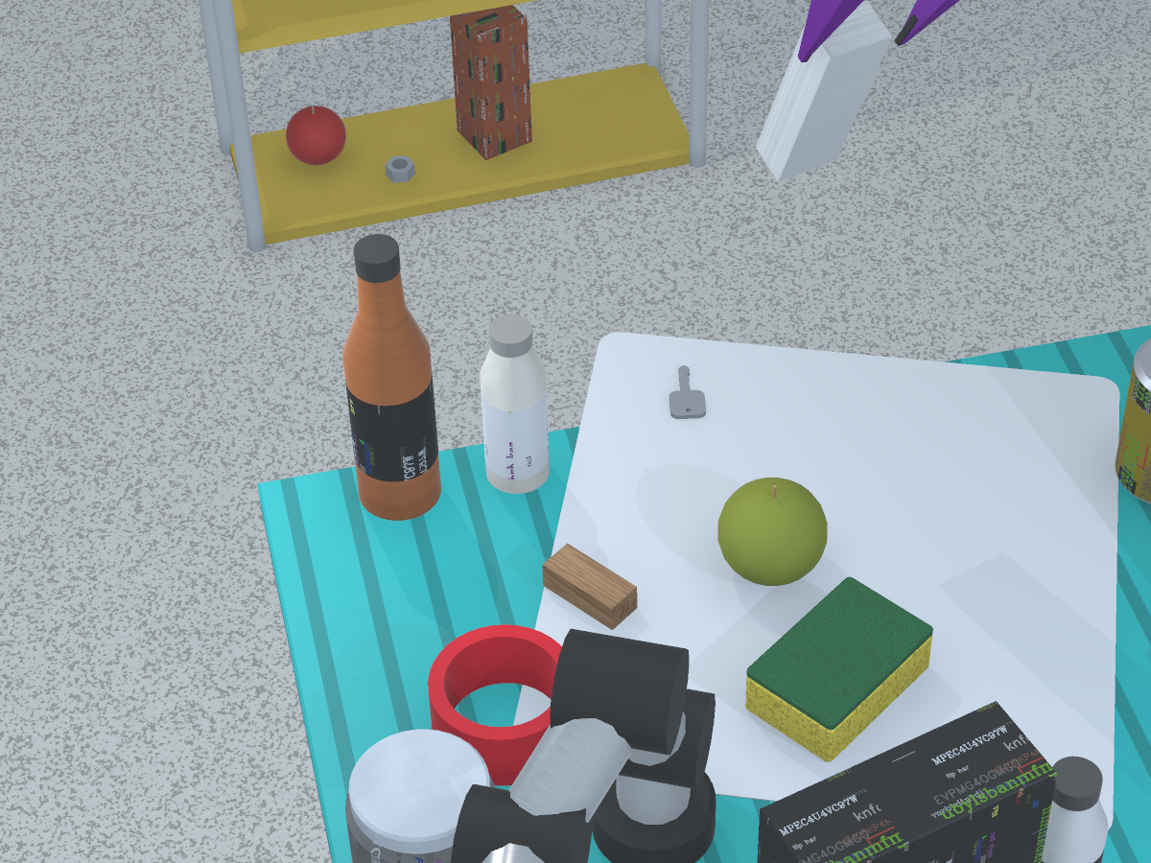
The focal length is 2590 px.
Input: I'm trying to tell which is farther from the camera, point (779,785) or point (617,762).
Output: point (779,785)
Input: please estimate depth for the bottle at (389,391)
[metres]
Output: 1.76
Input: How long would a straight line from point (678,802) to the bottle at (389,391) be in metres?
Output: 0.36
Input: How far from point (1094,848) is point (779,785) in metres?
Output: 0.24
